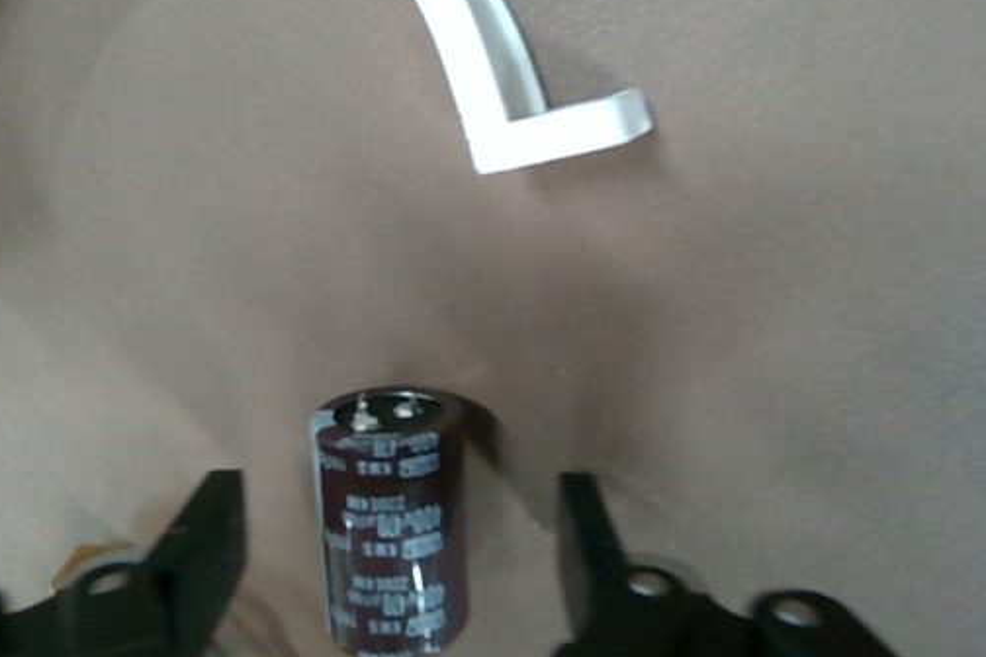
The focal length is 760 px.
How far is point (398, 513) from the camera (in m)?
0.139
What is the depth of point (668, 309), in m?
0.145
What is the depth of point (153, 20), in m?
0.165
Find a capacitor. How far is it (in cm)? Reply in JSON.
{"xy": [388, 519], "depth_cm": 14.0}
